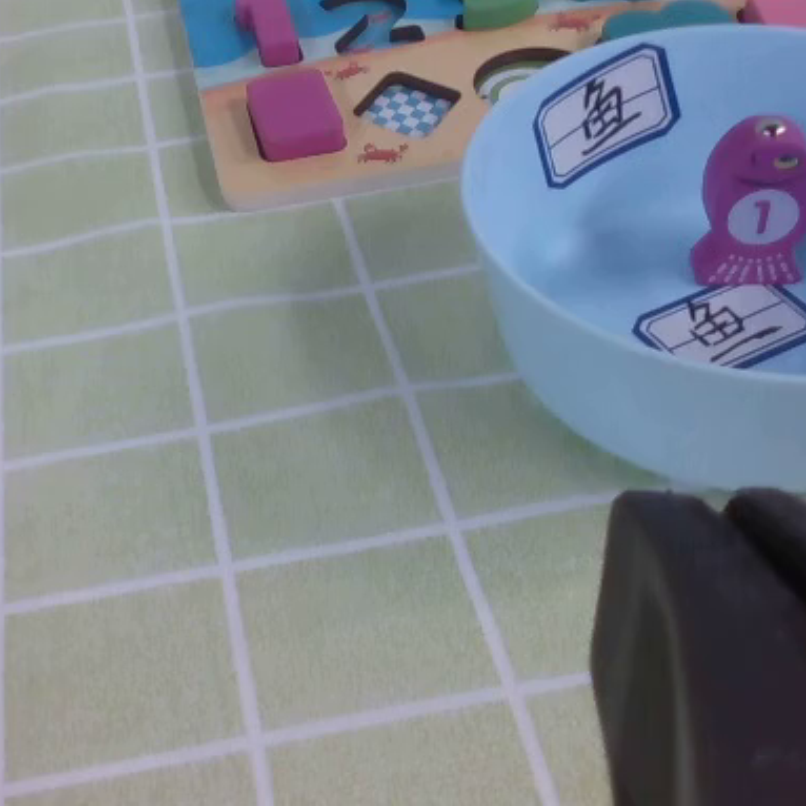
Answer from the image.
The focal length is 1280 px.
1. How much length does the handwritten label seen at (617,106) have?
0.036 meters
